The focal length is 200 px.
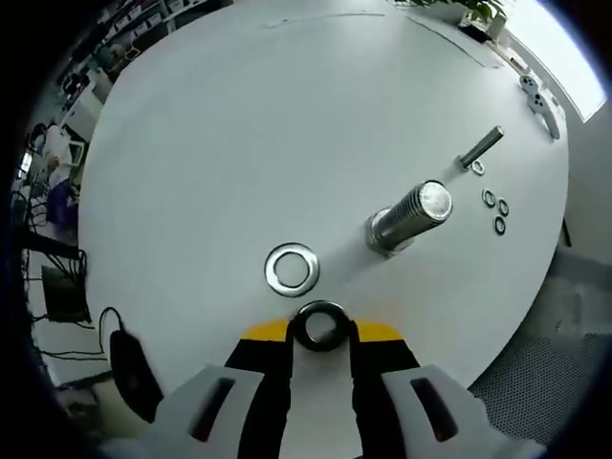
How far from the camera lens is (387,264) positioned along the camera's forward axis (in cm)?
13.1

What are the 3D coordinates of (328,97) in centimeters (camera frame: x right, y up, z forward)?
(0.9, 13.0, 16.3)

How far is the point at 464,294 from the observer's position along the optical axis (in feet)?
0.411

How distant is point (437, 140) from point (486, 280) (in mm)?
136

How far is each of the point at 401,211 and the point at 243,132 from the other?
147mm

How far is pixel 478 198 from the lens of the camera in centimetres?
14.2

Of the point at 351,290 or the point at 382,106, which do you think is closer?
the point at 351,290

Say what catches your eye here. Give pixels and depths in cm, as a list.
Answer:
- white table (287, 124): 15.5 cm
- dark washer (320, 324): 12.3 cm
- threaded stud (410, 216): 8.0 cm

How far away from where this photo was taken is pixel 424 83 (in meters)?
0.174

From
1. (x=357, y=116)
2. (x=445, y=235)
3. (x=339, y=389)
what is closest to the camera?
(x=339, y=389)

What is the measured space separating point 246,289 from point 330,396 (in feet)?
0.330

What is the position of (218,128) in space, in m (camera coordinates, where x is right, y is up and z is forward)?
(-0.095, 0.099, 0.156)

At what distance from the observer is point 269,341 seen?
78 millimetres

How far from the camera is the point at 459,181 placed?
0.145 m

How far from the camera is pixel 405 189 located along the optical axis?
0.466 feet

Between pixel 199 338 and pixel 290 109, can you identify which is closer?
pixel 199 338

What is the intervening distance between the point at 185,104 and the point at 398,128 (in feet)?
0.797

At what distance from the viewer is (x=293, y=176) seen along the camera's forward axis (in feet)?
0.473
